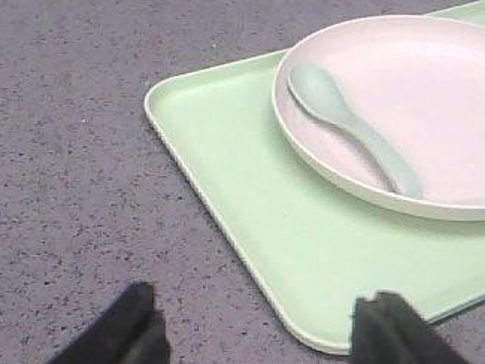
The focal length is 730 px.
Question: Next, the distance between the grey-green spoon at <358, 124> and the spot at <469, 196>. Give it in centimeters. Number only.
Answer: 8.9

Question: Depth reading at the grey-green spoon at <358, 124>? Give it in centimeters. Number only.
Answer: 49.4

Question: Depth to the spot at <323, 361>, please. Give it in centimeters. Number only.
Answer: 36.5

Question: Camera-to-spot at <327, 271> range? Give it in centimeters. Number only.
Answer: 40.8

